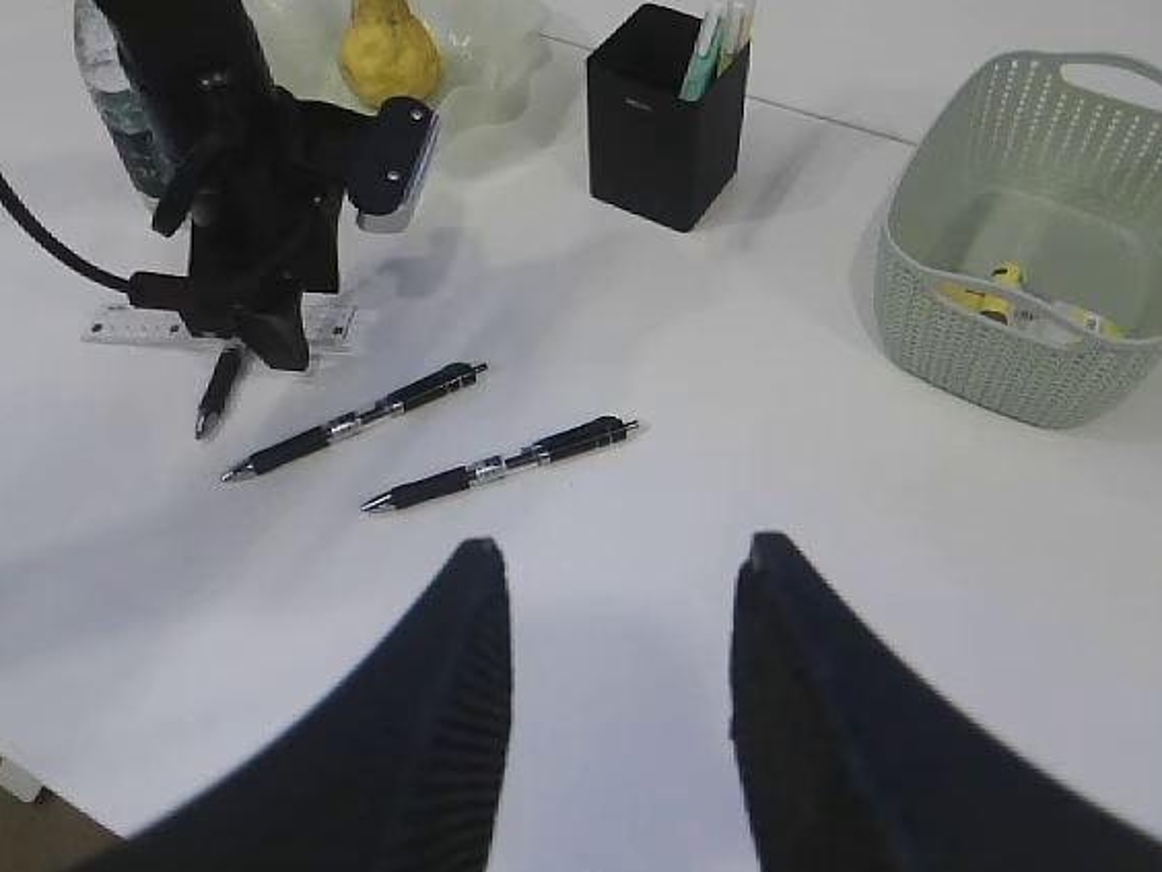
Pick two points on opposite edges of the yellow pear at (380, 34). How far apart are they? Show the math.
True size ≈ 5.7 cm
Opposite edges: (341, 57), (414, 15)
Apparent size = sqrt((414 - 341)^2 + (57 - 15)^2) = 84 px
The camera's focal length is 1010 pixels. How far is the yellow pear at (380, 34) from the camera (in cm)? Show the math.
Depth = focal length * true size / apparent size = 1010 * 5.7 / 84 = 68.5 cm
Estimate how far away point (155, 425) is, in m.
0.549
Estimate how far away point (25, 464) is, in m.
0.536
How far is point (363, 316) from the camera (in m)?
0.597
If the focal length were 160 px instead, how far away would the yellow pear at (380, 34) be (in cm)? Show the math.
Depth = focal length * true size / apparent size = 160 * 5.7 / 84 = 10.9 cm
